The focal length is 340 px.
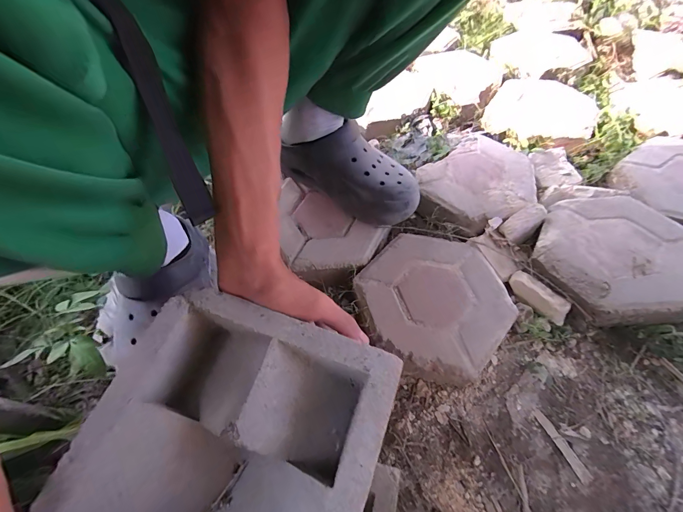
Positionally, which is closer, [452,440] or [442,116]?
[452,440]

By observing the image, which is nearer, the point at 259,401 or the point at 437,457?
the point at 259,401

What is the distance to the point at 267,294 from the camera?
0.28 m

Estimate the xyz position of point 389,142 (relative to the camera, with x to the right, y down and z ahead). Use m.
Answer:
(0.099, -0.233, 0.694)

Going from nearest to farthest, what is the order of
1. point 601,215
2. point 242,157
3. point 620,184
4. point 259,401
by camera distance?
point 259,401
point 242,157
point 601,215
point 620,184

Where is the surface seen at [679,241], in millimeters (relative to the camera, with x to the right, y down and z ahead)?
(467, -20, 467)

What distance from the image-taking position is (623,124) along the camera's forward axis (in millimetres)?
626

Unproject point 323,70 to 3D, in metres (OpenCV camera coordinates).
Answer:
(-0.020, -0.206, 0.376)

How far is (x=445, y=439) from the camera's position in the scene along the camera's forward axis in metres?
0.42

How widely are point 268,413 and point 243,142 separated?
217 millimetres

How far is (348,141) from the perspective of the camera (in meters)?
0.50

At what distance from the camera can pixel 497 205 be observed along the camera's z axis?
534 millimetres

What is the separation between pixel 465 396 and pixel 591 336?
20.5 cm

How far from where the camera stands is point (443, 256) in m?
0.49

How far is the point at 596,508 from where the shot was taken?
37.2 cm

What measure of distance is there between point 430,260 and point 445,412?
8.01 inches

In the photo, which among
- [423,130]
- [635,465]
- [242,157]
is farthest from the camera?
[423,130]

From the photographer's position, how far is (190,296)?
0.941ft

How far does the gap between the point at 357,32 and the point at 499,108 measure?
1.815 feet

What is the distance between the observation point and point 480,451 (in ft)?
1.35

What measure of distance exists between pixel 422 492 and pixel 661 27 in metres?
1.21

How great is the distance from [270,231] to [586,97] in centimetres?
76.2

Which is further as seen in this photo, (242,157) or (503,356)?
(503,356)
